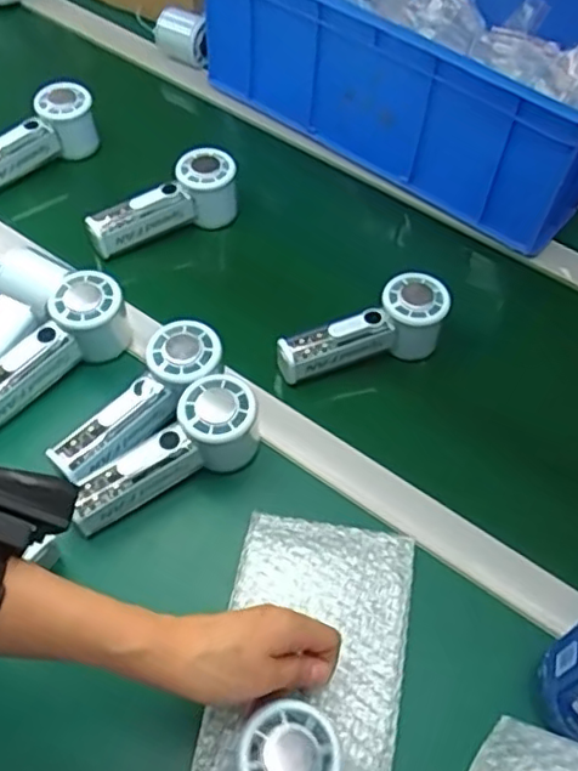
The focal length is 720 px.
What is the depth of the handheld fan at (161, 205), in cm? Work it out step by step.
Edge pixels: (84, 222), (236, 181)
Physical size ≈ 15.5 cm
Apparent size = sqrt((236 - 84)^2 + (222 - 181)^2) = 157 px
Depth = focal length * physical size / apparent size = 720 * 15.5 / 157 = 71.1 cm
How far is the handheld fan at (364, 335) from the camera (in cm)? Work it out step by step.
Edge pixels: (276, 343), (450, 309)
Physical size ≈ 15.8 cm
Apparent size = sqrt((450 - 276)^2 + (343 - 309)^2) = 177 px
Depth = focal length * physical size / apparent size = 720 * 15.8 / 177 = 64.3 cm
